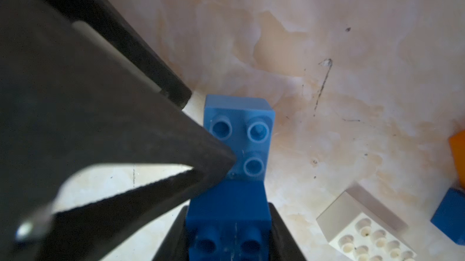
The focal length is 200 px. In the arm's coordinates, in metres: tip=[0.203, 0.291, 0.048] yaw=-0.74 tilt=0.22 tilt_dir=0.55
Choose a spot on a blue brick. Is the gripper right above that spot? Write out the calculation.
Blue brick: at (461, 210)
Where the gripper would land: (231, 218)
Offset right in the image ~ 0.172 m
Offset up in the image ~ -0.033 m (as if seen from straight overhead; perspective puts the point's pixel above the landing spot)
Image right, in the arm's axes = (cos(yaw), sin(yaw)) = (cos(-0.74), sin(-0.74)) = (0.738, -0.674)
Image up, in the arm's axes = (-sin(yaw), cos(yaw)) = (0.674, 0.738)
Move = offset right * image right + offset up * image up = 0.172 * (0.738, -0.674) + (-0.033) * (0.674, 0.738) = (0.105, -0.140) m
Goal = tip + move = (0.203, 0.291) + (0.105, -0.140) = (0.308, 0.151) m
Distance to move = sqrt(0.105**2 + (-0.140)**2) = 0.175 m
Lined up (within 0.02 m)? 0.175 >= 0.02, so no
